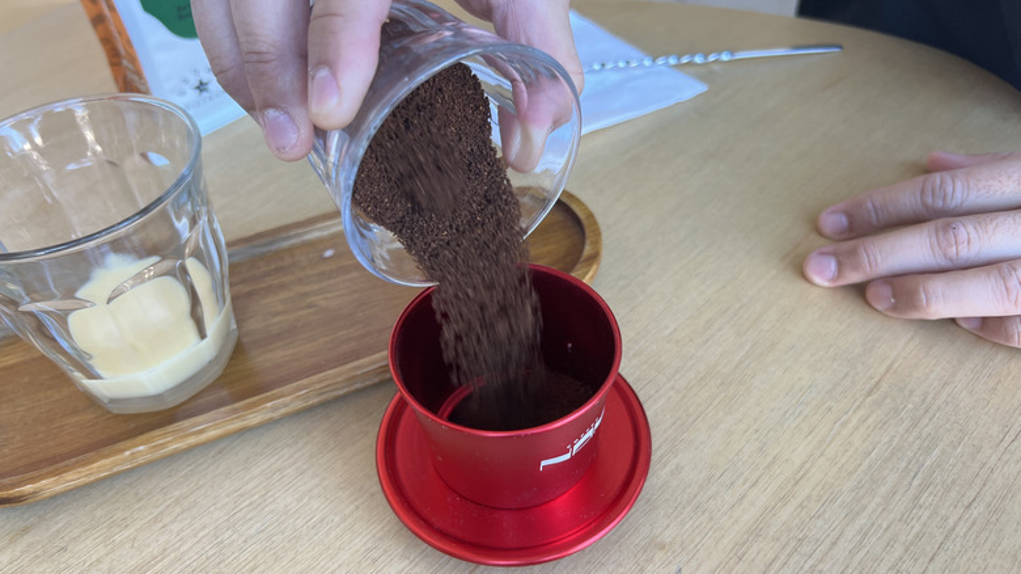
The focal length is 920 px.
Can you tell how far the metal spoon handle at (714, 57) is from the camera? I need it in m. 0.541
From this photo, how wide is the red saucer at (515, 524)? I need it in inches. 3.2
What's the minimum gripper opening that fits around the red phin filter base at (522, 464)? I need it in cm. 9.4
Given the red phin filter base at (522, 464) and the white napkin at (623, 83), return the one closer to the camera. red phin filter base
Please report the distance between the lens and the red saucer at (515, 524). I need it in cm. 28.6
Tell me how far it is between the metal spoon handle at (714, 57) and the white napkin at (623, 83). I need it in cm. 6.4
